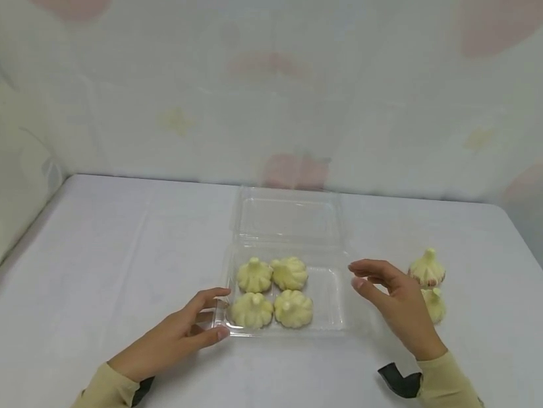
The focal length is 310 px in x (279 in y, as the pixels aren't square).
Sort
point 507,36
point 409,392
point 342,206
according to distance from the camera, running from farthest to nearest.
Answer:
point 342,206, point 507,36, point 409,392

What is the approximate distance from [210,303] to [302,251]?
0.214 metres

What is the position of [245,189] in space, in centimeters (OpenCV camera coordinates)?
(-5.7, -3.6, 70.2)

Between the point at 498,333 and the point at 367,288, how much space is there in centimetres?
29.1

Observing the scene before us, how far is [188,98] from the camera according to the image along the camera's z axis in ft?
1.814

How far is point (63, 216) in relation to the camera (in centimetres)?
63.6

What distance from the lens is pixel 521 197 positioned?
70.5 cm

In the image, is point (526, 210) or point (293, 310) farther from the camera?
point (526, 210)

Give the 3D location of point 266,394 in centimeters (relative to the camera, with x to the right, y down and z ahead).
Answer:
(-0.6, 28.7, 42.3)

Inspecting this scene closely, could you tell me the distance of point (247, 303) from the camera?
45.8 centimetres

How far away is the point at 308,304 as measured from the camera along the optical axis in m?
0.480

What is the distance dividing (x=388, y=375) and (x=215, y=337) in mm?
240

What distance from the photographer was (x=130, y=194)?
692 millimetres

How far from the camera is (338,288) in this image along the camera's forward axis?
0.544 metres

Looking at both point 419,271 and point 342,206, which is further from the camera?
point 342,206

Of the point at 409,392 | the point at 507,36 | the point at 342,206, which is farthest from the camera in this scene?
the point at 342,206

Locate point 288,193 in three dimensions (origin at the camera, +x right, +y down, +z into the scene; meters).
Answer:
(0.041, -0.027, 0.720)

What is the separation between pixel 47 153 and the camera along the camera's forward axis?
62.5cm

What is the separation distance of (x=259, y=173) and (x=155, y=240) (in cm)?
26.1

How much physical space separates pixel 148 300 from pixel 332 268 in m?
0.325

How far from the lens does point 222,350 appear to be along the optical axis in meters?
0.465

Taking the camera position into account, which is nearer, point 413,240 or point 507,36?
point 507,36

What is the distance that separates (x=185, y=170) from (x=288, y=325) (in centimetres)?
41.8
